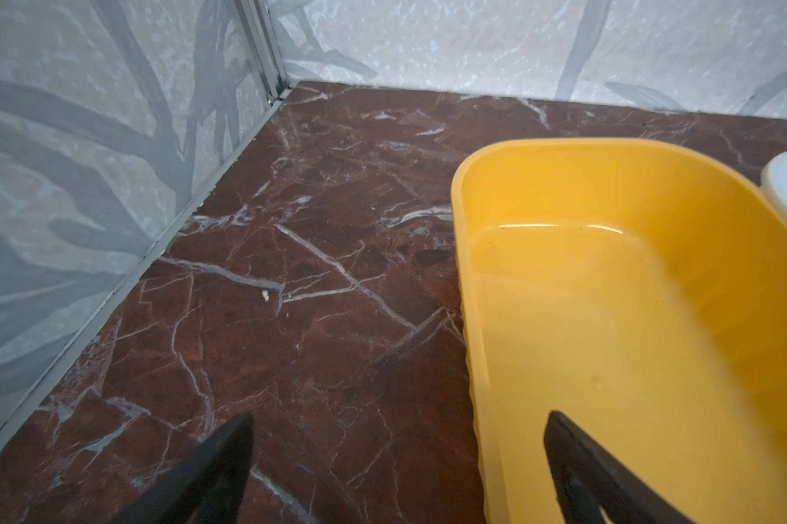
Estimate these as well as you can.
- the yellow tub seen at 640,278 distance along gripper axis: 10.9 cm
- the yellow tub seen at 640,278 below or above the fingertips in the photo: above
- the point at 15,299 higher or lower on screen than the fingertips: higher
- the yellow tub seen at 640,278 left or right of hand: right
